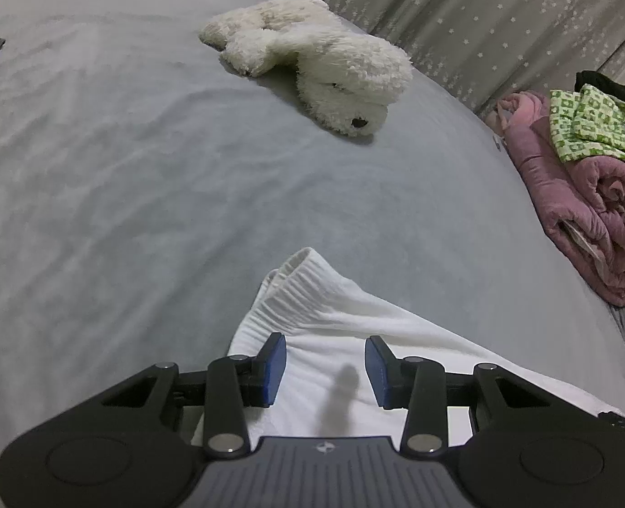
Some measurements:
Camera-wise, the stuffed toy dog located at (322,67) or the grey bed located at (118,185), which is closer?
The grey bed
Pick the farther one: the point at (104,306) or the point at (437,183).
The point at (437,183)
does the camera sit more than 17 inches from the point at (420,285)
Nope
